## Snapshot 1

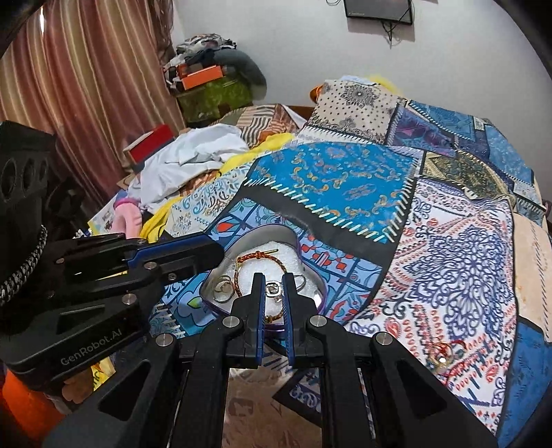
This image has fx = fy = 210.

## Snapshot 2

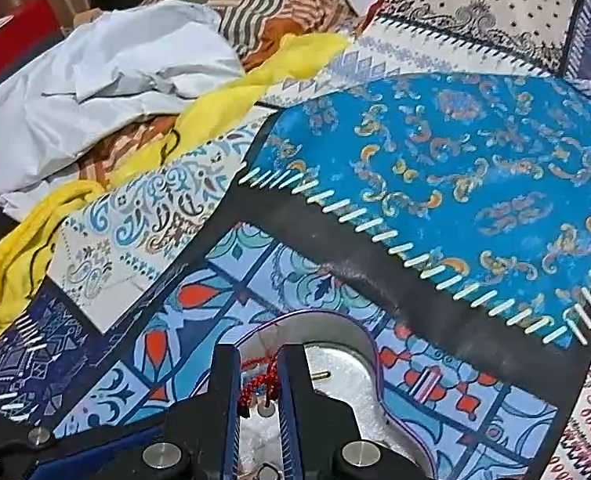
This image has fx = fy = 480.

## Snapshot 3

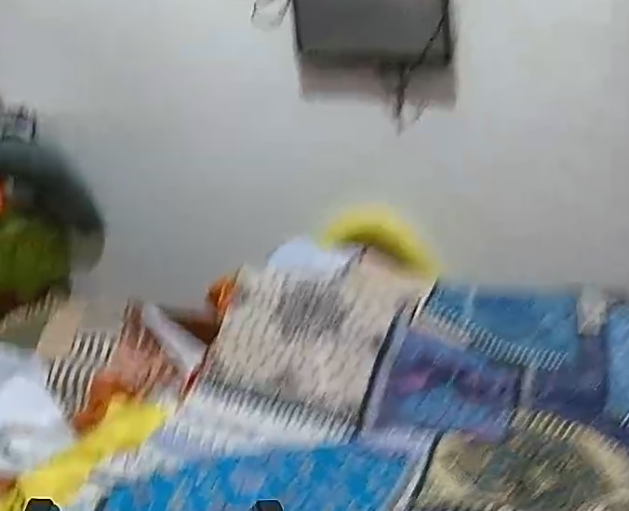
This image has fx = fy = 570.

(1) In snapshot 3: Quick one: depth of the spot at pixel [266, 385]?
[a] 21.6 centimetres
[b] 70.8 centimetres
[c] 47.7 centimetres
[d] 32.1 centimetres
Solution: [b]
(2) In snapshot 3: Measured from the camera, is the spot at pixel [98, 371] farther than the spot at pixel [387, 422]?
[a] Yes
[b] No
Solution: [a]
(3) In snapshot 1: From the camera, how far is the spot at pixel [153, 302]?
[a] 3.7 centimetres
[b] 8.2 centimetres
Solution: [b]
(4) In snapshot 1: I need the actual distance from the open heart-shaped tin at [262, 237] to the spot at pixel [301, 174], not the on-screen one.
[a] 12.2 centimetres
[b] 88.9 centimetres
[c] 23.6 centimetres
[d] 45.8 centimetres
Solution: [a]
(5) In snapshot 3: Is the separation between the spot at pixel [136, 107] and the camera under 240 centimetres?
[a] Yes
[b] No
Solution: [a]
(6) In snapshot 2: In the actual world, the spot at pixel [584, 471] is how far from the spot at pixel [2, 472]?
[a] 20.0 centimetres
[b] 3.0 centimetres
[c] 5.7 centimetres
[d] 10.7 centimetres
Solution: [a]
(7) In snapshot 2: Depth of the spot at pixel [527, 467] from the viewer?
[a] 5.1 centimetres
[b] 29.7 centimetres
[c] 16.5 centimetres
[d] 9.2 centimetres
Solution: [c]
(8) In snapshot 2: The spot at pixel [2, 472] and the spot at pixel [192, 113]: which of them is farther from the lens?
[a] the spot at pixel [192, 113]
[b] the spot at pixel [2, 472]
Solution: [a]
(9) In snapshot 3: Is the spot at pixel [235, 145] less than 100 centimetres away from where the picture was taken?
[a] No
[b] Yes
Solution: [a]
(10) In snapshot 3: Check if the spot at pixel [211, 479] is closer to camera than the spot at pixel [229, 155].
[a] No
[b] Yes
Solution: [b]
